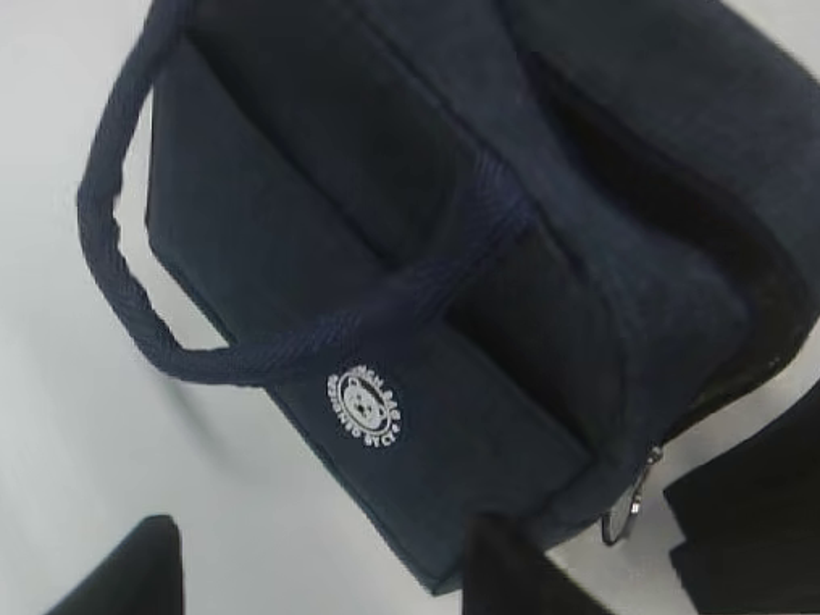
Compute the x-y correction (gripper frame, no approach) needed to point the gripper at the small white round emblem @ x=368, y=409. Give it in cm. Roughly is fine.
1 cm right, 3 cm down.
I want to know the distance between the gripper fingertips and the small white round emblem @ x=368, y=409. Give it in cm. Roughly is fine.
15 cm.
